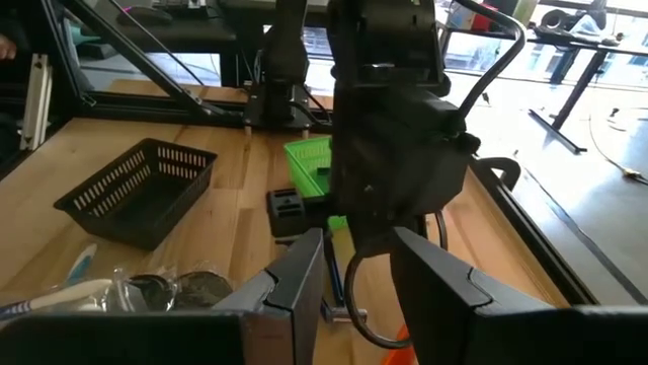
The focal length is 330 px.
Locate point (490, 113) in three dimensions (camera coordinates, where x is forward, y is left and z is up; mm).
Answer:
(3100, -1523, 654)

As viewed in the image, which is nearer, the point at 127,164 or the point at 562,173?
the point at 127,164

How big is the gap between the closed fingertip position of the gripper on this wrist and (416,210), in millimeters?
126

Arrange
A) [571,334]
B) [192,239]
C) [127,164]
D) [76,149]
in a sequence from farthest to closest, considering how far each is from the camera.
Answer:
[76,149]
[127,164]
[192,239]
[571,334]

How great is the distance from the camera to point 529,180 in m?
2.214

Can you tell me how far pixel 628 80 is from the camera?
11.086 feet

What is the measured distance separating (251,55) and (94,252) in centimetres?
71.1

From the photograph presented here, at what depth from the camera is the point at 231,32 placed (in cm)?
88.8

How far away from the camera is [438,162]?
0.665 ft

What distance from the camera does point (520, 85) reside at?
3.469m

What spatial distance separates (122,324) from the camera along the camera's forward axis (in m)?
0.033

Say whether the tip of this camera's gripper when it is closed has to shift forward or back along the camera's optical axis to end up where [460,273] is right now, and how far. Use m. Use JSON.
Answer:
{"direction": "back", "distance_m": 0.038}

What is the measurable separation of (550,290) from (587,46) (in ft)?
8.695

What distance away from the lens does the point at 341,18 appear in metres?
0.224

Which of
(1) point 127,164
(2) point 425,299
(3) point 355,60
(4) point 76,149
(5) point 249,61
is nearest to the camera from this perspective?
(2) point 425,299

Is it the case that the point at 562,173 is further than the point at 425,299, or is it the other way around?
the point at 562,173

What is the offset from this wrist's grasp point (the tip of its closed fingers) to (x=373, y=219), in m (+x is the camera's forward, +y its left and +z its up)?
(0.145, -0.023, -0.011)

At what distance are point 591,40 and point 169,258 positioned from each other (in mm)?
2970

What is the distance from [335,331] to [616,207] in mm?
2546

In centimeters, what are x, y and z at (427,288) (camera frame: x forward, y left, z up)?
(7.5, -2.2, -2.5)

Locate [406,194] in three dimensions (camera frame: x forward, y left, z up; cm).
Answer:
(21.5, -5.0, -0.8)

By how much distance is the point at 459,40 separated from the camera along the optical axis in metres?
3.229

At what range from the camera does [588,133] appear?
295.7cm

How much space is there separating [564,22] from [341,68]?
9.458 ft

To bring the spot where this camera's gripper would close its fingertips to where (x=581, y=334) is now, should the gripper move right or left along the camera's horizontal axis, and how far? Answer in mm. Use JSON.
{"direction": "right", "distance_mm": 17}

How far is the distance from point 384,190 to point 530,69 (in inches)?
156.99

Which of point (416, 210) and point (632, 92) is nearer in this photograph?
point (416, 210)
